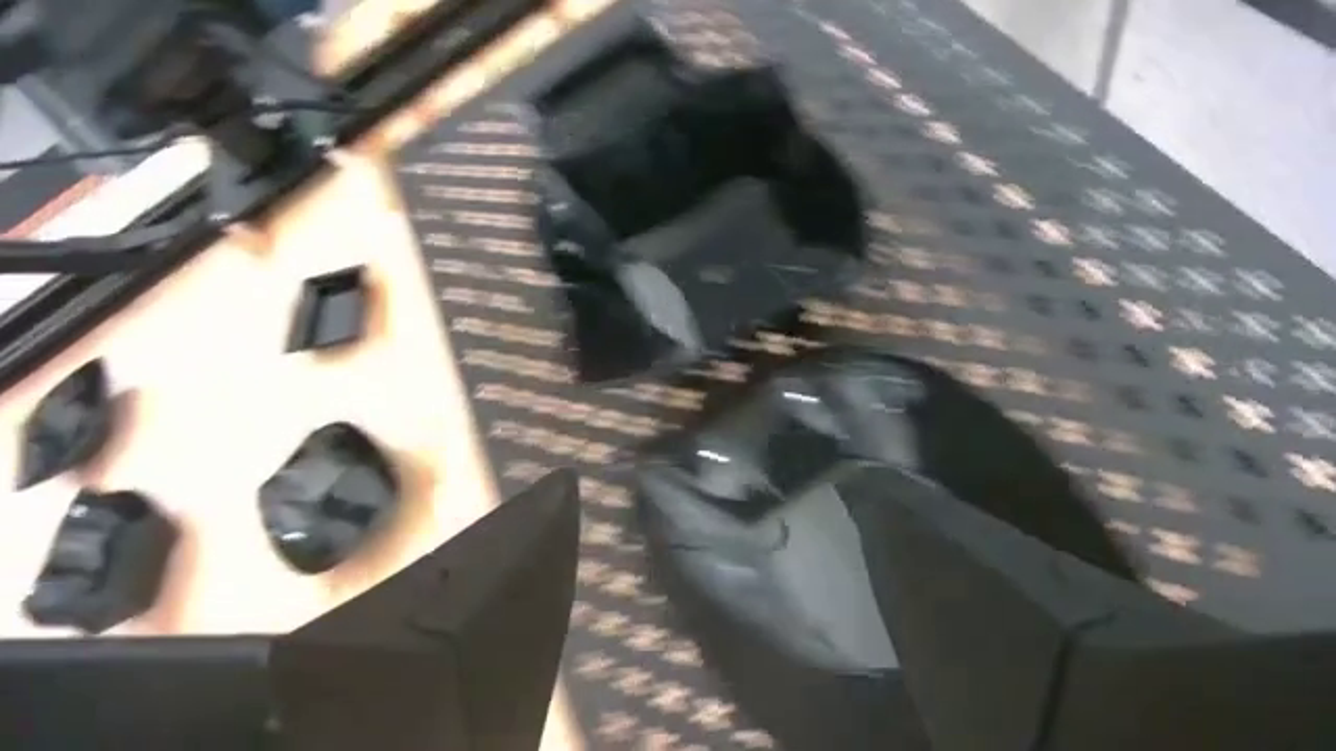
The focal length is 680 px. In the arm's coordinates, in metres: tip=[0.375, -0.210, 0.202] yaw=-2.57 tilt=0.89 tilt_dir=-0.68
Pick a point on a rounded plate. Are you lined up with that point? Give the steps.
Rounded plate: at (798, 568)
Spot straight below the gripper: (790, 559)
Offset right in the picture: about 0.001 m
Offset up in the picture: about -0.002 m
Picture right, in the arm's axes = (cos(yaw), sin(yaw)) = (cos(-2.57), sin(-2.57)) = (-0.841, -0.541)
Picture up, in the arm's axes = (-sin(yaw), cos(yaw)) = (0.541, -0.841)
Move = offset right * picture right + offset up * picture up = 0.001 * (-0.841, -0.541) + (-0.002) * (0.541, -0.841) = (-0.002, 0.001) m
New position = tip + move = (0.375, -0.210) + (-0.002, 0.001) = (0.373, -0.209) m
Distance to move = sqrt((-0.002)^2 + 0.001^2) = 0.002 m
Lined up (within 0.02 m)? 0.002 < 0.02, so yes
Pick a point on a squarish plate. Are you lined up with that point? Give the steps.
Squarish plate: at (679, 155)
Spot straight below the gripper: (790, 559)
Offset right in the picture: about -0.024 m
Offset up in the picture: about 0.129 m
Picture right, in the arm's axes = (cos(yaw), sin(yaw)) = (cos(-2.57), sin(-2.57)) = (-0.841, -0.541)
Picture up, in the arm's axes = (-sin(yaw), cos(yaw)) = (0.541, -0.841)
Move = offset right * picture right + offset up * picture up = -0.024 * (-0.841, -0.541) + 0.129 * (0.541, -0.841) = (0.090, -0.096) m
New position = tip + move = (0.375, -0.210) + (0.090, -0.096) = (0.465, -0.306) m
Distance to move = sqrt(0.090^2 + (-0.096)^2) = 0.132 m
Lined up (within 0.02 m)? 0.132 >= 0.02, so no
